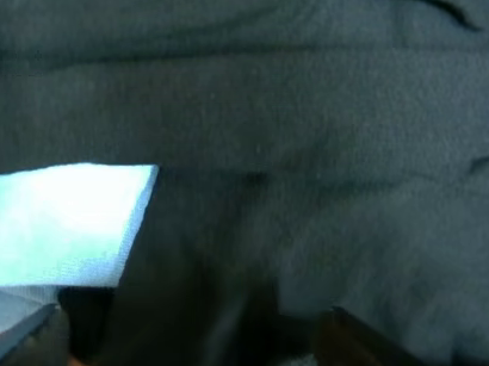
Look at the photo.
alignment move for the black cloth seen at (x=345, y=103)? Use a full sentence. The in-plane displacement between the gripper axis and the black cloth amounts to 0.041 meters to the right and 0.048 meters up.
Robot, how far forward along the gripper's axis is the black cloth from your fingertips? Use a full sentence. The black cloth lies ahead of the gripper tips, along the gripper axis, by 0.031 meters.
